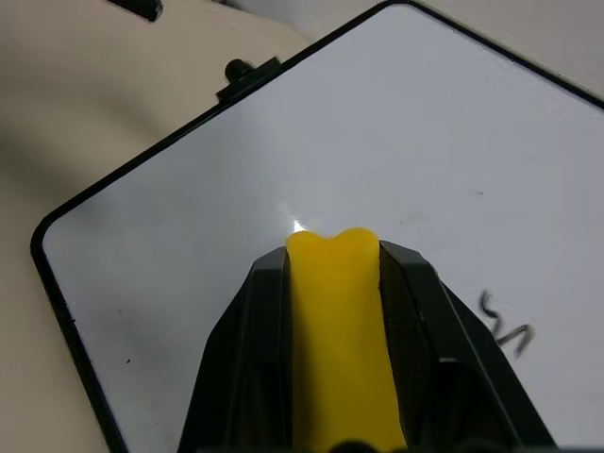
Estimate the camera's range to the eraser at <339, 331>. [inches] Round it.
4 inches

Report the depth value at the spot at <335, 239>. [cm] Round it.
10 centimetres

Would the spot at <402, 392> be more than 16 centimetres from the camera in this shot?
No

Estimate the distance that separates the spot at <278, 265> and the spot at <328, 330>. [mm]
21 millimetres

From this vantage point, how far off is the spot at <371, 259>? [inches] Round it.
4 inches

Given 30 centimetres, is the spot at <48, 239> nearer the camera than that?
Yes

